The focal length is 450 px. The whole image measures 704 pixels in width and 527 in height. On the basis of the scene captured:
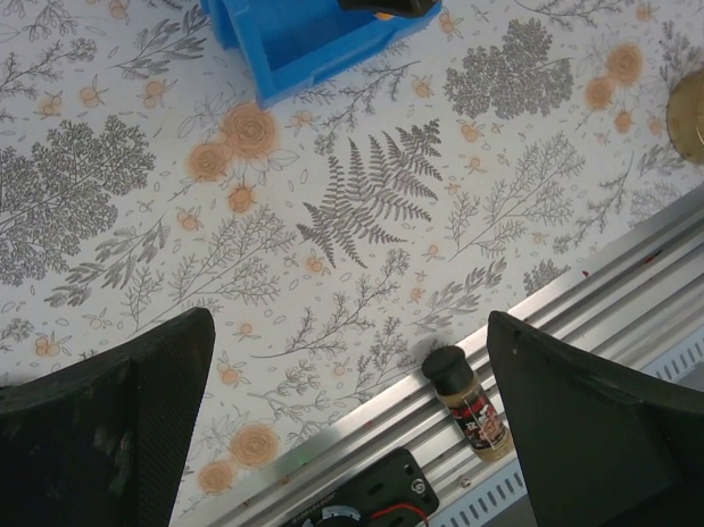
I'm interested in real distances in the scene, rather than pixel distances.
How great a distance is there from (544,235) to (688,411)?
1.273 feet

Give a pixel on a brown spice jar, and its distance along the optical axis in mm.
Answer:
[469, 404], 383 mm

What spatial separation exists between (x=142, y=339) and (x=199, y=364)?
26mm

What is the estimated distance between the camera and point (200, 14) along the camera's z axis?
0.346m

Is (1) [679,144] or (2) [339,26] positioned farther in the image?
(1) [679,144]

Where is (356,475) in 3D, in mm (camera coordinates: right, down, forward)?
(4, 194, 405)

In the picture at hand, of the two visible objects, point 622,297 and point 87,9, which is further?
point 622,297

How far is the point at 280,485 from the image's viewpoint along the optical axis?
0.392 m

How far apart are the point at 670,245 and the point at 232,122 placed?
451mm

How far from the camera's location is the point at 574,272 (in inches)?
17.32

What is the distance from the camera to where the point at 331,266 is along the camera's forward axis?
38.5 cm

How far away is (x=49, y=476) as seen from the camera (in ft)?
0.211

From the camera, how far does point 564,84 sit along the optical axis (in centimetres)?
42.1

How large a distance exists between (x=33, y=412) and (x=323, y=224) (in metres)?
0.325

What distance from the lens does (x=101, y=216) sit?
1.120 ft

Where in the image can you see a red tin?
(696, 109)

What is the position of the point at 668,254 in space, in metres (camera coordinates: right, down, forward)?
(0.329, -0.009, 0.464)

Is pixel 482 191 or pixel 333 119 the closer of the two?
pixel 333 119

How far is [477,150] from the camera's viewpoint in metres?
0.406
